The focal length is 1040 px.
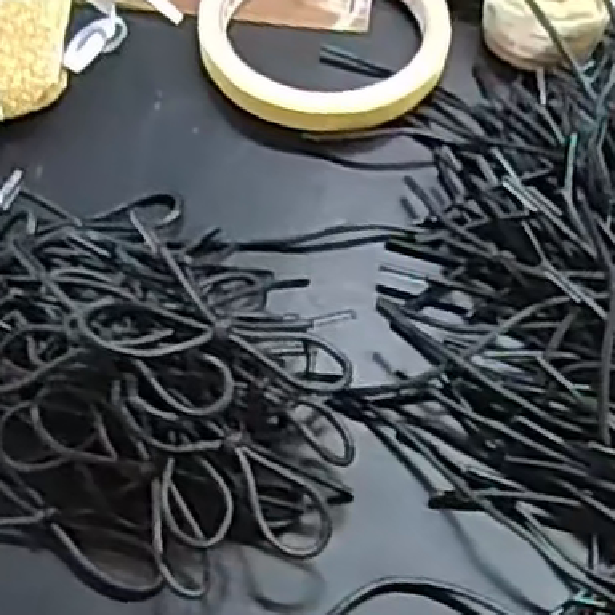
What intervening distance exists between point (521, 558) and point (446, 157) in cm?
14.4

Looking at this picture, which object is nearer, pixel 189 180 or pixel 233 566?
pixel 233 566

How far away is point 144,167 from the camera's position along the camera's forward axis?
1.251 feet

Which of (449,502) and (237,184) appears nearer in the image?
(449,502)

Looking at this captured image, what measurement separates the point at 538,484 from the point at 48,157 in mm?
205

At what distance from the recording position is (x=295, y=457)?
12.64 inches

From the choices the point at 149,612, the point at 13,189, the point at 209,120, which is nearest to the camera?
the point at 149,612

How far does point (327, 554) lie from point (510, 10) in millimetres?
213

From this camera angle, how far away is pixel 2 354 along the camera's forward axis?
305 mm

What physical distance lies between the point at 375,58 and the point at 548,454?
0.572 feet

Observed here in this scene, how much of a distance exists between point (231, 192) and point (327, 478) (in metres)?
0.115

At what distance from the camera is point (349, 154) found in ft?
1.271

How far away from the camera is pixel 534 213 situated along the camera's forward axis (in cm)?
34.6

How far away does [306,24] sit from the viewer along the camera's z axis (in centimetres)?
41.8

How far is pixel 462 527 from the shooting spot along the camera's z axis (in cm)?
32.1

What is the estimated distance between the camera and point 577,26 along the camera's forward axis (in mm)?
384

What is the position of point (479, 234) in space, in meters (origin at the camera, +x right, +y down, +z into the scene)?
(0.059, -0.025, 0.356)

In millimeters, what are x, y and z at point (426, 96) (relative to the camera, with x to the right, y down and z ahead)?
(45, -79, 396)

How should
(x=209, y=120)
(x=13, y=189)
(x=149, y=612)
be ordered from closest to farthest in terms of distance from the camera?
(x=149, y=612) → (x=13, y=189) → (x=209, y=120)

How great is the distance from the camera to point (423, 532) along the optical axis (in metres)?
0.320

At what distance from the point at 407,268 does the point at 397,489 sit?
7.9 cm

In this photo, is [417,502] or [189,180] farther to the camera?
[189,180]

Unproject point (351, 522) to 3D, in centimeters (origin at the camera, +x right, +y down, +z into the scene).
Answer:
(1.4, 6.7, 31.8)
